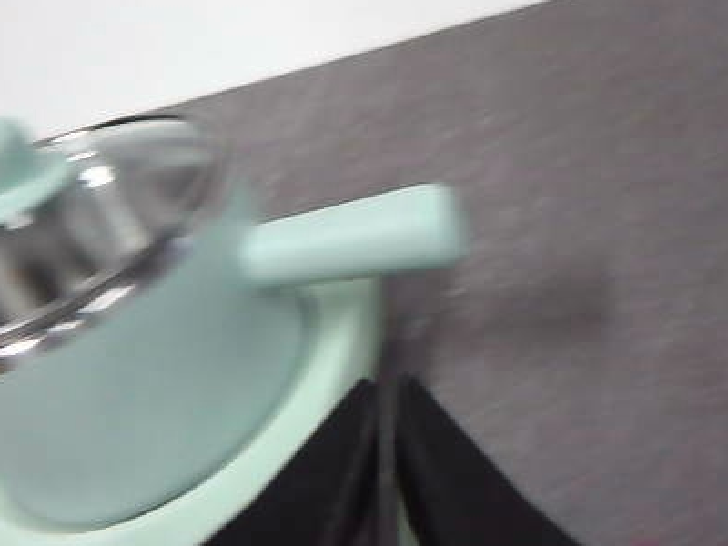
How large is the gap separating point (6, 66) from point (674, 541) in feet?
2.598

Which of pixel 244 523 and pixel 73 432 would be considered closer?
pixel 244 523

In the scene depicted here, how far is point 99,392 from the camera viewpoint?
0.939ft

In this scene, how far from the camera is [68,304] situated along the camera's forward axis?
27.0 cm

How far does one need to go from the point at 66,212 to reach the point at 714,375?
264 millimetres

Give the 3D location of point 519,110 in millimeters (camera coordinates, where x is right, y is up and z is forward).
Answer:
(110, 115, 569)

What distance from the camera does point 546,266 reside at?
1.397 feet

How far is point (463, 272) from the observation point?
447 mm

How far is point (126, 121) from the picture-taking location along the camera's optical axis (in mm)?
379

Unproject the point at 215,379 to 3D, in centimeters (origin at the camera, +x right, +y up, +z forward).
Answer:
(-5.5, -3.9, 30.9)

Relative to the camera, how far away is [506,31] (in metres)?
0.687

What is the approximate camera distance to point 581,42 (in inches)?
24.38

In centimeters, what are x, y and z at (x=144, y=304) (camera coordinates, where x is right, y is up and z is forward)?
(-7.5, -1.1, 28.3)

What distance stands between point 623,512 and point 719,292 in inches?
4.73

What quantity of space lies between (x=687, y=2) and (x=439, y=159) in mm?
237

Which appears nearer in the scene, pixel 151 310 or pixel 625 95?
pixel 151 310

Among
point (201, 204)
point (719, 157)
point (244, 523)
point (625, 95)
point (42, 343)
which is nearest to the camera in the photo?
point (244, 523)

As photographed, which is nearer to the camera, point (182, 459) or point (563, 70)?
point (182, 459)

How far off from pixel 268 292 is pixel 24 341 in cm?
9.4

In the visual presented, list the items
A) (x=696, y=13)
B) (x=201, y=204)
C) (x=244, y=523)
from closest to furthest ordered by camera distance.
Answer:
(x=244, y=523) → (x=201, y=204) → (x=696, y=13)

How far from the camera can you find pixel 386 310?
0.446 meters

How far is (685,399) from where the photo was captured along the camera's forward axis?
0.332m

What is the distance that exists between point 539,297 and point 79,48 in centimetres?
60.1
